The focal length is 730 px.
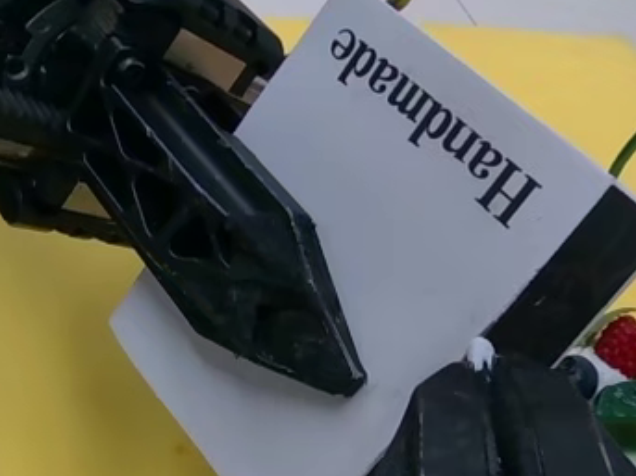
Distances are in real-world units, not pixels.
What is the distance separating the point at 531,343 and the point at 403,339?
0.83 inches

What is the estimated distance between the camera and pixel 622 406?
0.18m

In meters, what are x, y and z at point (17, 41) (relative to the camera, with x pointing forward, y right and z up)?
(0.152, -0.057, 0.037)

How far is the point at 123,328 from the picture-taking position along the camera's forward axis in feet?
0.49

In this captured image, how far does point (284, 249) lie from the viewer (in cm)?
12.4

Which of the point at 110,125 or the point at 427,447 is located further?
the point at 110,125

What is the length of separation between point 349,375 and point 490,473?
0.05 m

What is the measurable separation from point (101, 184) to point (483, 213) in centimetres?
7.4

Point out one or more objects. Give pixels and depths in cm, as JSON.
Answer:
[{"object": "matchbox", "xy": [390, 262], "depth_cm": 12.2}, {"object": "match", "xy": [481, 354], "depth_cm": 10.4}]

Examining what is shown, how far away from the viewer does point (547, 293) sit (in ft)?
0.35

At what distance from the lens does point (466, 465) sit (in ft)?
0.22

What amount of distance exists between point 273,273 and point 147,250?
0.094 feet

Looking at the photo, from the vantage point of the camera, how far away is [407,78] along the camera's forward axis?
5.04 inches

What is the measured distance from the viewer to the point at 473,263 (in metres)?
0.11

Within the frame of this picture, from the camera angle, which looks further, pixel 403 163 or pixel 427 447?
pixel 403 163

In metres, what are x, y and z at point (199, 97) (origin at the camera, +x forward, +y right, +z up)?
(0.154, -0.023, 0.028)

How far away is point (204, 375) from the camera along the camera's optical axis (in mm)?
137

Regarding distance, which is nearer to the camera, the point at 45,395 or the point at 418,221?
the point at 418,221
